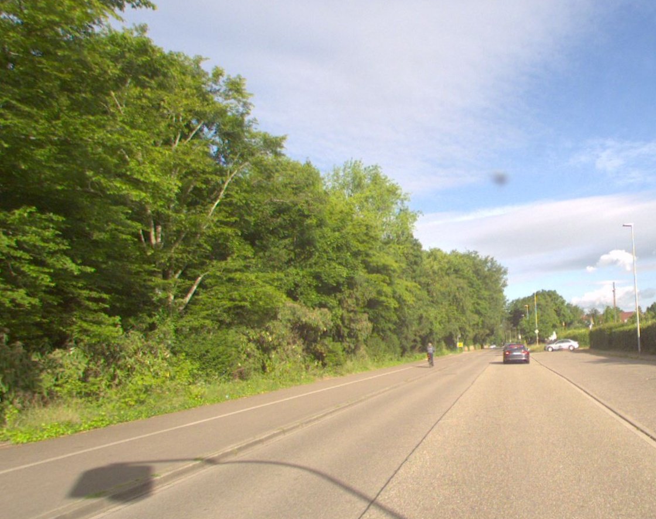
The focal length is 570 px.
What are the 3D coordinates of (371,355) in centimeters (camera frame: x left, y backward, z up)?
(-327, -4153, -683)

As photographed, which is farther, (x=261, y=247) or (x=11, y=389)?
(x=261, y=247)

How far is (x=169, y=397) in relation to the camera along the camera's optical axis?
1686cm

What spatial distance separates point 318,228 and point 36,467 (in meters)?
25.9

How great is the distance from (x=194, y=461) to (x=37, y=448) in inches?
139

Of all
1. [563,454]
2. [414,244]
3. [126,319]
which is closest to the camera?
[563,454]

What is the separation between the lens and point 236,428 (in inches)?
461

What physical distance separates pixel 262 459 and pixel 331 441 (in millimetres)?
1282

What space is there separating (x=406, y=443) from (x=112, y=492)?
3.72m

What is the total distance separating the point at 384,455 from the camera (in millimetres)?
7470

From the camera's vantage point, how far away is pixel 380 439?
9054 millimetres

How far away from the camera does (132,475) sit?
25.4 ft

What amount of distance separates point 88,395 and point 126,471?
8.36 metres

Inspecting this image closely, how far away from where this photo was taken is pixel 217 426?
41.2ft

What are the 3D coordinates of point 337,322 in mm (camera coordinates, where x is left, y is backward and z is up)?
(-713, -31865, -3366)

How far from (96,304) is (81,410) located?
3.65 metres

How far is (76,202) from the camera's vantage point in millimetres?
16030

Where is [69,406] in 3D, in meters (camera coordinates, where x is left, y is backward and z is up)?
(5.34, -14.07, -3.25)

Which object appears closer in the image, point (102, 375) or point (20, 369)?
point (20, 369)

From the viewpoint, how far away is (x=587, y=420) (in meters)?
9.54

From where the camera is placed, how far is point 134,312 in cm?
2125

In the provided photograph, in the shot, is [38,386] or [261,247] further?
[261,247]

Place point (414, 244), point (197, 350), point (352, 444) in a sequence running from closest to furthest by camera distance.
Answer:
point (352, 444), point (197, 350), point (414, 244)
